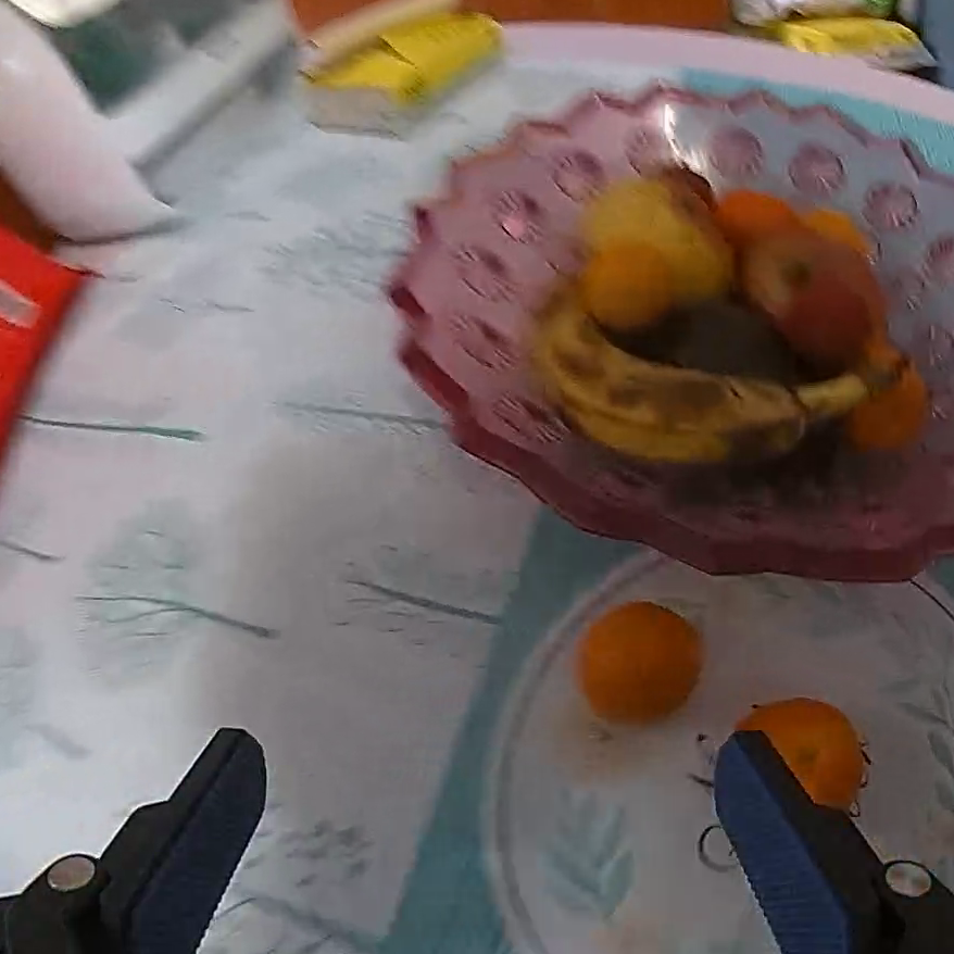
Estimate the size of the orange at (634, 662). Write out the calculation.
Actual span ≈ 4.1 cm
Opposite edges: (576, 662), (702, 662)
Apparent span = 702 − 576 = 126 px
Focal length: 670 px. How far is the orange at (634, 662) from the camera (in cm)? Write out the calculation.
Distance from the camera = focal length × actual span ÷ apparent span = 670 × 4.1 ÷ 126 = 21.8 cm
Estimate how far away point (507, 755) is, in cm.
22.9
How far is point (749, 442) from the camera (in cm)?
18.2
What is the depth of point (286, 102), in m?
0.479
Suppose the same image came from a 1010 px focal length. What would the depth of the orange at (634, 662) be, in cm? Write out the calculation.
Distance from the camera = focal length × actual span ÷ apparent span = 1010 × 4.1 ÷ 126 = 32.9 cm
